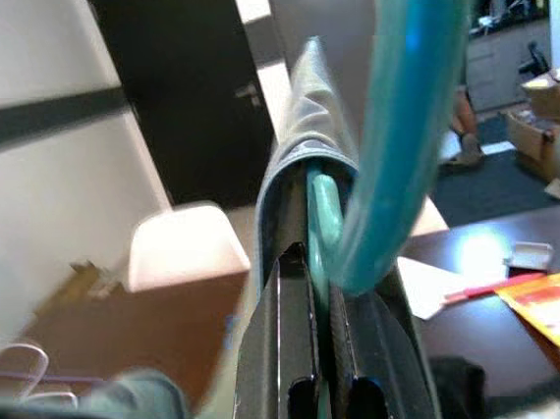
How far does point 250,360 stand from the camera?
2.78 inches

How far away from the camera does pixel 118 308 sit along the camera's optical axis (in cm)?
87.3

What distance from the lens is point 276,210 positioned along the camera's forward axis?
0.117 meters

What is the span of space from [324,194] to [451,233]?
2.311 feet

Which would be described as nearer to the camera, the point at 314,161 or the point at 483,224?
the point at 314,161

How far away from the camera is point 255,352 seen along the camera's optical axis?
7.1 centimetres

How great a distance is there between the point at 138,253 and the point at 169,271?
0.314 feet

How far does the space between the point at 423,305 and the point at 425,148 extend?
1.813 ft

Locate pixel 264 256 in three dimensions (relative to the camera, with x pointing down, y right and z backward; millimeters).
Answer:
(14, -5, -117)

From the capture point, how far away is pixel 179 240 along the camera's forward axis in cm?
95.5

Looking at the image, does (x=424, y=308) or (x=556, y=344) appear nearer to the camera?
(x=556, y=344)

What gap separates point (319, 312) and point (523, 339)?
47.5 cm

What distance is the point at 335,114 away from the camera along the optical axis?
144 mm

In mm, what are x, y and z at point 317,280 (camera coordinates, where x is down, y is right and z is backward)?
(15, 8, -84)

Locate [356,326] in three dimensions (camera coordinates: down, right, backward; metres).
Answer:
(0.021, 0.013, -0.071)

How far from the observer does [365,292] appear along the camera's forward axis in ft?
0.252

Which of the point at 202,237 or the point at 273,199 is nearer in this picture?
the point at 273,199

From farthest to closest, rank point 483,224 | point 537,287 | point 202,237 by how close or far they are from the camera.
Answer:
point 202,237
point 483,224
point 537,287

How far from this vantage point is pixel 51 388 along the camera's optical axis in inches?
26.31

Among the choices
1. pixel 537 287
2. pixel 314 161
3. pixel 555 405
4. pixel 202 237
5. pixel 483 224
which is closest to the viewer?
pixel 314 161

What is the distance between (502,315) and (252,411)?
0.528m

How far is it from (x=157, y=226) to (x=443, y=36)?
989 mm

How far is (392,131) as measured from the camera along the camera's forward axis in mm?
61
